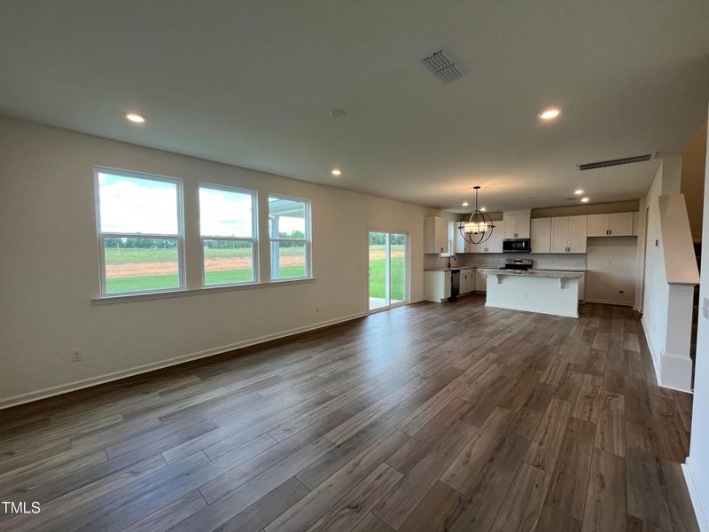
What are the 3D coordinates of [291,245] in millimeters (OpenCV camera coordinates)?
(-1134, -373, 5074)

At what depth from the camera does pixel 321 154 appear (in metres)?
3.71

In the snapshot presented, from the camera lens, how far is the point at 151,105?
2.47 metres

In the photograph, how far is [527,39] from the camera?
1.69m

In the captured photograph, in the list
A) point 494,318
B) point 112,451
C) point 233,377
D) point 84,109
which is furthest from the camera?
point 494,318

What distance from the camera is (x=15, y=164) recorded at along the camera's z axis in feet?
8.95

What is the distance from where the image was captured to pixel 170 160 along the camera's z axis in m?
3.66

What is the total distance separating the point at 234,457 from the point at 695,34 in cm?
397

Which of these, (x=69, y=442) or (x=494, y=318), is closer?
(x=69, y=442)

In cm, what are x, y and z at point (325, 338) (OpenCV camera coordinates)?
(-49, 123, 483)

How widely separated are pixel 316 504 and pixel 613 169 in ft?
19.0

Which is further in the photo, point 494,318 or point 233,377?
point 494,318

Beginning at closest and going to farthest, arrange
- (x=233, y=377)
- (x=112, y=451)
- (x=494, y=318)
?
(x=112, y=451) < (x=233, y=377) < (x=494, y=318)

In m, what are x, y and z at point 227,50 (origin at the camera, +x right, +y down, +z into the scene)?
(-0.81, -1.37, 1.80)

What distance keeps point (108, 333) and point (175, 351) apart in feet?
2.51

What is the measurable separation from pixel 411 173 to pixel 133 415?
459cm

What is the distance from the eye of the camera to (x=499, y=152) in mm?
3627

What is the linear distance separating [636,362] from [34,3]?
252 inches

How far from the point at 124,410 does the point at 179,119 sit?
9.27 feet

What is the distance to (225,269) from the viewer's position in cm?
427

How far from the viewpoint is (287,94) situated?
230 cm

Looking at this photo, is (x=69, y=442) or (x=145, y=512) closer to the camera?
(x=145, y=512)

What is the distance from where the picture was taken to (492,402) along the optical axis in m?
2.79
